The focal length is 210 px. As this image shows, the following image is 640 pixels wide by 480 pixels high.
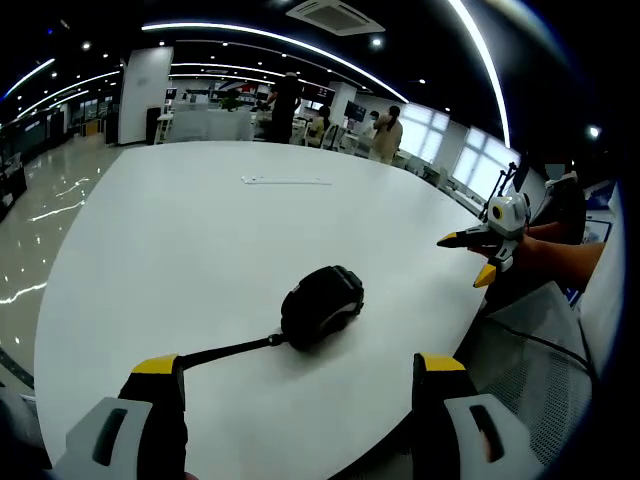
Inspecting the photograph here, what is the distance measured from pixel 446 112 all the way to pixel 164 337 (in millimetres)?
6860

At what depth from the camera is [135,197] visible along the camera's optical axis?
349mm

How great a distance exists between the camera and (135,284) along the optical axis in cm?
20.6

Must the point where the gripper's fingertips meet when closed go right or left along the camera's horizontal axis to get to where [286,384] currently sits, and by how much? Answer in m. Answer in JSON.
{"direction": "left", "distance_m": 0.027}

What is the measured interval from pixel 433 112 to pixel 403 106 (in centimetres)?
108.7

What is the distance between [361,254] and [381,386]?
248mm

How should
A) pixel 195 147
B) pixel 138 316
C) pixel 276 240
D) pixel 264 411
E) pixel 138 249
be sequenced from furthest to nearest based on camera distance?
pixel 195 147, pixel 276 240, pixel 138 249, pixel 138 316, pixel 264 411

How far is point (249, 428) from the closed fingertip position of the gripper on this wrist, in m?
0.114

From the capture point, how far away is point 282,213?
43.8cm

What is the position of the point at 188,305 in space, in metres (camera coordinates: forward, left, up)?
(0.216, 0.143, -0.062)

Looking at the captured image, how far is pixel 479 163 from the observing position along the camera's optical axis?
12.319 ft

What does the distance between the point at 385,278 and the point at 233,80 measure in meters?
7.238

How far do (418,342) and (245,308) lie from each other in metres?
0.241

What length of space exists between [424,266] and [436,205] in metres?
0.755

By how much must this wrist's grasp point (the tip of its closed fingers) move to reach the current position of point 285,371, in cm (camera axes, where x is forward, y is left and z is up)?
(7.6, 2.8, -6.2)

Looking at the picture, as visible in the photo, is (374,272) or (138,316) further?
(374,272)

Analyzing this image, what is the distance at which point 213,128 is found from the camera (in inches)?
35.51

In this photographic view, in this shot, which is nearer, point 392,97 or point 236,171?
point 236,171

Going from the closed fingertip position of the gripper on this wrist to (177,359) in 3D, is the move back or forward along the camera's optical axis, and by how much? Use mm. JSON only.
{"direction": "back", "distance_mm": 35}

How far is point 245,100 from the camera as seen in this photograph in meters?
4.832

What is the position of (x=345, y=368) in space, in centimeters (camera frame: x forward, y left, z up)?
(20.9, -3.9, -12.9)

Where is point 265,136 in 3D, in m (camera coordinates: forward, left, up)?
(2.998, 0.712, 1.863)

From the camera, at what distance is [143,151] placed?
599 mm

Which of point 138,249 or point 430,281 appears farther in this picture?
point 430,281

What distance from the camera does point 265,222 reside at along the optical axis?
0.394 metres

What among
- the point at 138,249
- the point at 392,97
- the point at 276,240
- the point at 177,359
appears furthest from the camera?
the point at 392,97

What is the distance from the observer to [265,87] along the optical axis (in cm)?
509.4
